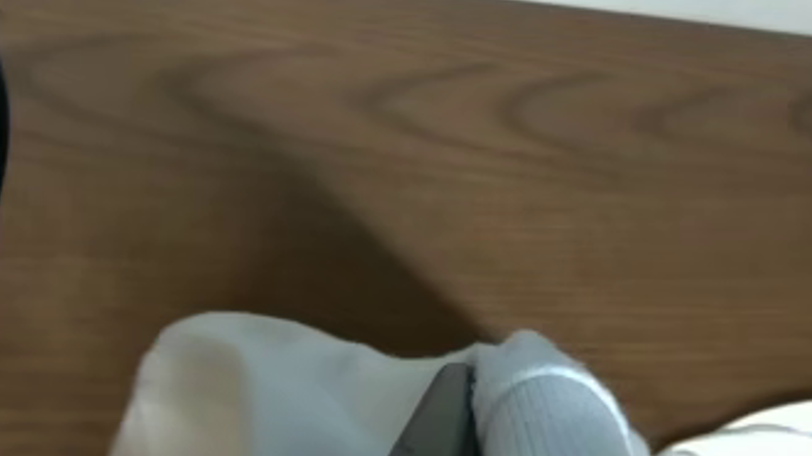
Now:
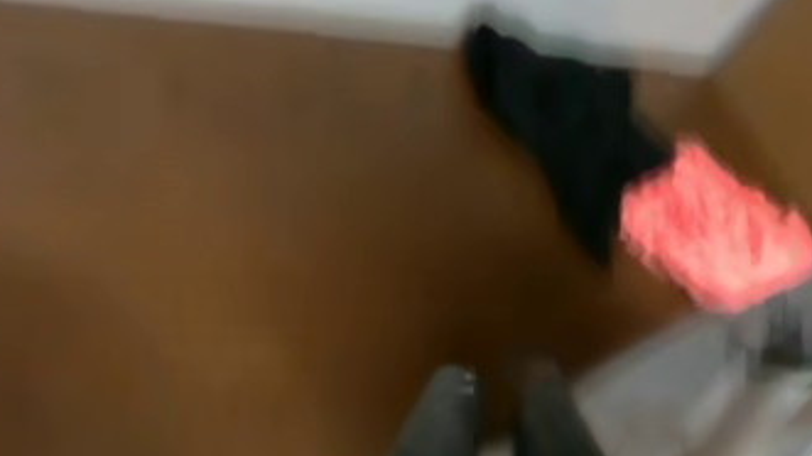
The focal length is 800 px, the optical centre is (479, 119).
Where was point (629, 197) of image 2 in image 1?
out of view
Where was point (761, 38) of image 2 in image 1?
out of view
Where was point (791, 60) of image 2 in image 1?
out of view
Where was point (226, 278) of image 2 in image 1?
hidden
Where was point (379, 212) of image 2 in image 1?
[763, 303]
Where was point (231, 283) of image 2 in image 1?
hidden
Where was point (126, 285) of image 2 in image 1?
hidden
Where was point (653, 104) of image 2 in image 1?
out of view
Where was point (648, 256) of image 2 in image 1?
out of view
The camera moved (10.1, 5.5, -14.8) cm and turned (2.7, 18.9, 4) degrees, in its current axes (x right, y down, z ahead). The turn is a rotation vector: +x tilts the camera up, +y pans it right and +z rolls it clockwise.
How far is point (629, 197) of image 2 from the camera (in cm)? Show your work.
Same point in image 1: out of view, so can't triangulate
Estimated depth: about 80.2 cm
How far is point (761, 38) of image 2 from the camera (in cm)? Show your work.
Same point in image 1: out of view, so can't triangulate
Estimated depth: about 113.3 cm
